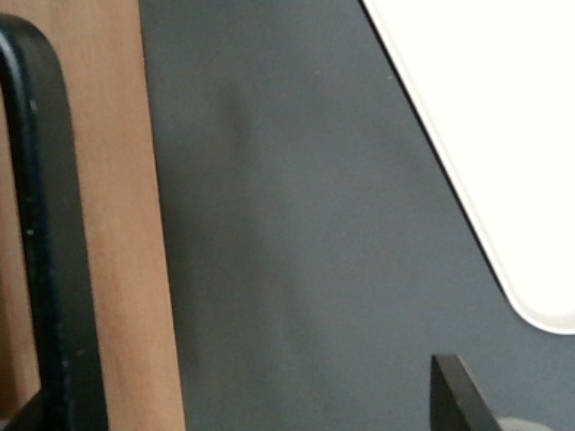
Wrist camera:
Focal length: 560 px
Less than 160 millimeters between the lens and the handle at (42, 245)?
Yes.

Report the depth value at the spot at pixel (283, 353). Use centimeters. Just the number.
41.0

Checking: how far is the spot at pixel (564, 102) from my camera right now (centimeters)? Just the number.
32.8

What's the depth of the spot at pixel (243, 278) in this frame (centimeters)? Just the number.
40.7

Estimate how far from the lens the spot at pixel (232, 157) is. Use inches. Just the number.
15.4

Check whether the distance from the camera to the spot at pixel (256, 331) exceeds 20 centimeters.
Yes.

